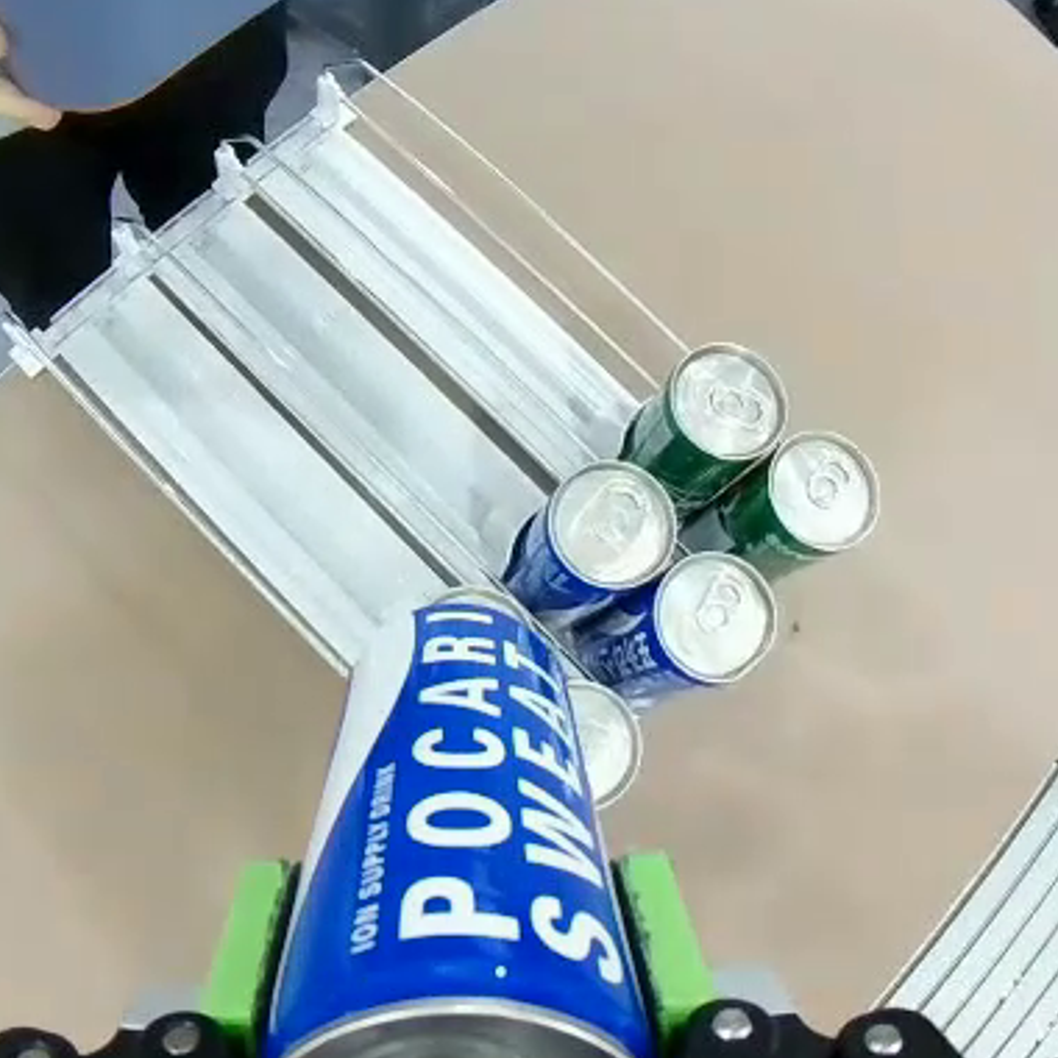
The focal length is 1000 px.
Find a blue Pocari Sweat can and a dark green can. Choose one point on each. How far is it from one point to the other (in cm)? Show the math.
Blue Pocari Sweat can: pixel (460, 1034), depth ≈ 9.8 cm
Dark green can: pixel (714, 421), depth ≈ 39.7 cm
Gap across the image ≈ 15.6 cm
Depth gap = 39.7 - 9.8 = 29.9 cm
Distance = sqrt(gap across the image^2 + depth gap^2) = sqrt(15.6^2 + 29.9^2) = 33.7 cm
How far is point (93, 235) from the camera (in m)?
0.781
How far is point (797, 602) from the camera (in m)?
0.537
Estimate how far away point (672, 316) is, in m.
0.557
